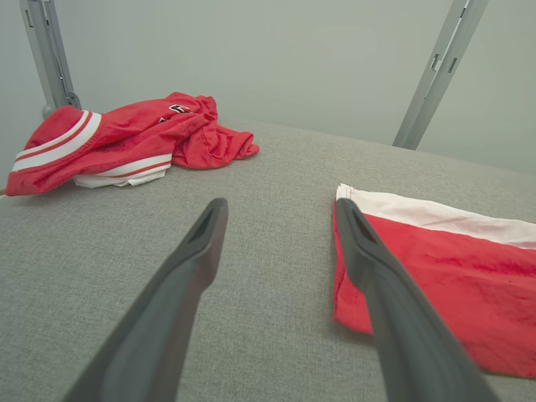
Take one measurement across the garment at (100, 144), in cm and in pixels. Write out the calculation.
Actual size ≈ 23.3 cm
Edge pixels: (17, 155), (230, 129)
Size in the image = √((230 - 17)² + (155 - 129)²) = 215 px
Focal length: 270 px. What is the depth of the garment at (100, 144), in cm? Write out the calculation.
Depth = focal length · actual size / size in the image = 270 · 23.3 / 215 = 29.3 cm
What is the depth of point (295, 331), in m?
0.20
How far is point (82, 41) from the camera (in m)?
0.71
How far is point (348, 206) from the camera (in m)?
0.10
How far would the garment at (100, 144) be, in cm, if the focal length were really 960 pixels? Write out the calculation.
Depth = focal length · actual size / size in the image = 960 · 23.3 / 215 = 104.0 cm
